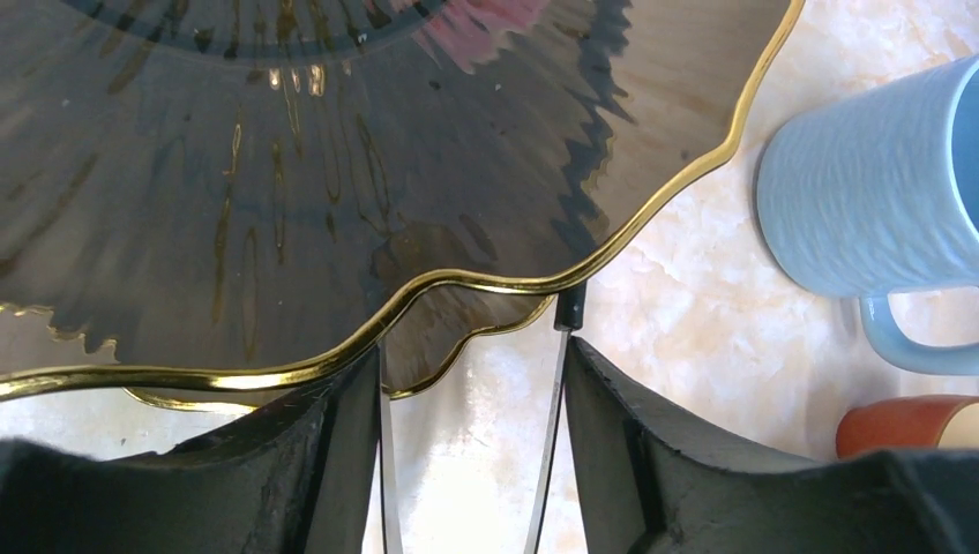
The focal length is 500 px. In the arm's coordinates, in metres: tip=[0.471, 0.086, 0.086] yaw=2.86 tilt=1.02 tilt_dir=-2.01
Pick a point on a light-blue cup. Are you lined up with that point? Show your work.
Light-blue cup: pixel (868, 172)
Going straight down, the gripper lands at: (439, 347)
Offset right in the image ≈ 0.167 m
Offset up in the image ≈ 0.073 m
Image right, in the arm's axes = (cos(yaw), sin(yaw)) = (cos(2.86), sin(2.86)) = (-0.961, 0.278)
Image up, in the arm's axes = (-sin(yaw), cos(yaw)) = (-0.278, -0.961)
Move = offset right · image right + offset up · image up = 0.167 · (-0.961, 0.278) + 0.073 · (-0.278, -0.961) = (-0.181, -0.024) m
Target = tip + move = (0.471, 0.086) + (-0.181, -0.024) = (0.290, 0.062) m
Length of the move = √((-0.181)² + (-0.024)²) = 0.183 m
Lined up (within 0.02 m)? 0.183 ≥ 0.02, so no
